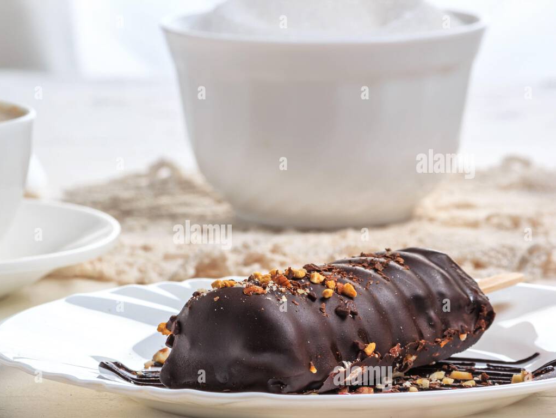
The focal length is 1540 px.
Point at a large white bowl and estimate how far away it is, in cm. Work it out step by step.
Position in the image: (323, 117)
Edges: (187, 120), (462, 115)
Apparent span = √((462 - 187)² + (120 - 115)²) = 275 px
Actual span ≈ 11.3 cm
Depth = focal length · actual span / apparent span = 1540 · 11.3 / 275 = 63.3 cm
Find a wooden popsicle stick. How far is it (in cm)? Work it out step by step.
Position in the image: (500, 282)
Edges: (477, 285), (523, 276)
Apparent span = √((523 - 477)² + (285 - 276)²) = 47 px
Actual span ≈ 1.5 cm
Depth = focal length · actual span / apparent span = 1540 · 1.5 / 47 = 49.1 cm
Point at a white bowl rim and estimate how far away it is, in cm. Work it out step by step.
Position in the image: (360, 40)
Edges: (166, 32), (485, 26)
Apparent span = √((485 - 166)² + (32 - 26)²) = 319 px
Actual span ≈ 13.0 cm
Depth = focal length · actual span / apparent span = 1540 · 13.0 / 319 = 62.8 cm
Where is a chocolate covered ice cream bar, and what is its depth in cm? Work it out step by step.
Position in the image: (323, 325)
Edges: (171, 350), (485, 296)
Apparent span = √((485 - 171)² + (350 - 296)²) = 319 px
Actual span ≈ 9.0 cm
Depth = focal length · actual span / apparent span = 1540 · 9.0 / 319 = 43.4 cm
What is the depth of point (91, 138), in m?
0.848
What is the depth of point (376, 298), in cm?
44.6
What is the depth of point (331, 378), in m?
0.431
